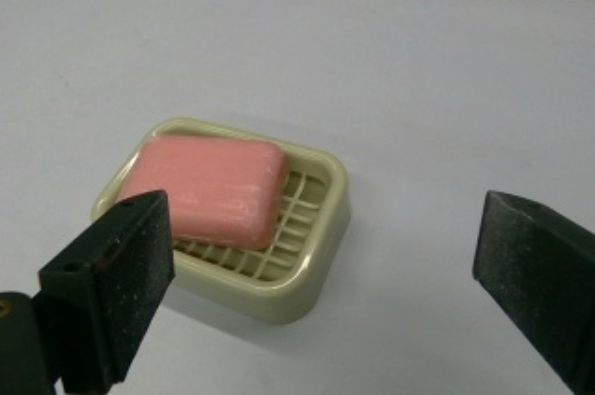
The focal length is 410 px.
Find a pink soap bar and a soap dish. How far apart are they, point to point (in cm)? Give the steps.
Pink soap bar: at (221, 176), depth ~ 19.5 cm
Soap dish: at (265, 282), depth ~ 17.7 cm
Gap in the image plane ~ 5.2 cm
Depth gap = 19.5 - 17.7 = 1.8 cm
Distance = sqrt(gap in the image plane**2 + depth gap**2) = sqrt(5.2**2 + 1.8**2) = 5.5 cm
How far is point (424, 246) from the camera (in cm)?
21.0
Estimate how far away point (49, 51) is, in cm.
35.6
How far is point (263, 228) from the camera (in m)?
0.187
